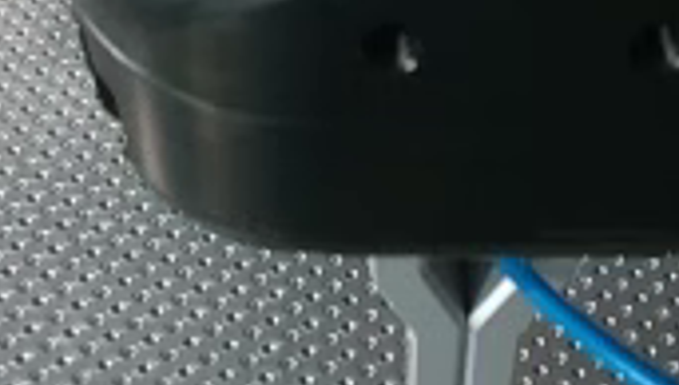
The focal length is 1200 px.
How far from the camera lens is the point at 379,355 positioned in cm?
61.1

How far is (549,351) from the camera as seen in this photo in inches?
24.51

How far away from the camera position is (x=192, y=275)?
0.65m

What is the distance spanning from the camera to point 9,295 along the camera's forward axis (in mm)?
624

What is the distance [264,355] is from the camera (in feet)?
1.99

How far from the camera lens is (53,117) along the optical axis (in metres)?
0.74

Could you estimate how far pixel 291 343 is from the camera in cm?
61.2

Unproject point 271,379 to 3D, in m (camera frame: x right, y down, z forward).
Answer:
(-0.034, 0.092, 0.594)

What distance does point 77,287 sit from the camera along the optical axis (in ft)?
2.08

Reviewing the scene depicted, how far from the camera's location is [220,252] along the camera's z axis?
2.177 feet

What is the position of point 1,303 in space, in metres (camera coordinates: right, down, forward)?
(-0.172, 0.057, 0.619)
